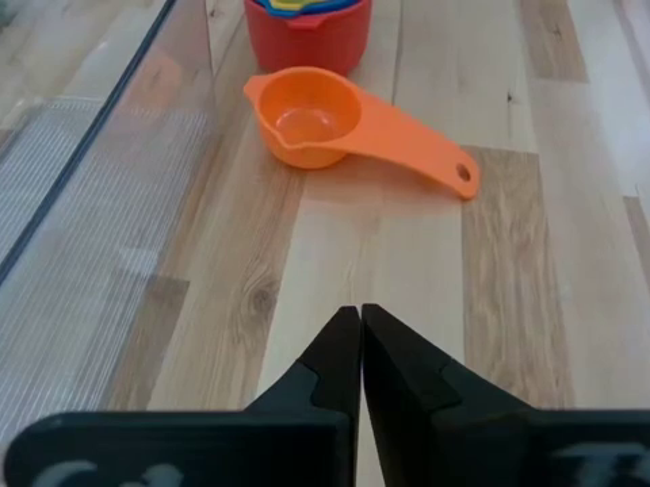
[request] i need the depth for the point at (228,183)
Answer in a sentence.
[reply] The point at (228,183) has a depth from the camera of 24.4 centimetres.
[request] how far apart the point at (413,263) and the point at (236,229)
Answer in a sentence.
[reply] The real-world distance between the point at (413,263) and the point at (236,229) is approximately 9.2 centimetres.
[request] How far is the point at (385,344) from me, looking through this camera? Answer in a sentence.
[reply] The distance from the camera to the point at (385,344) is 8.2 centimetres.
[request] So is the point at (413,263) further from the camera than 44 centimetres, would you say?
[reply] no
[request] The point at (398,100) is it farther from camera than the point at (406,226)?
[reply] yes
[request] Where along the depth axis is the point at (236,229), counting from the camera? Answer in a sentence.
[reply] The depth of the point at (236,229) is 22.7 centimetres.
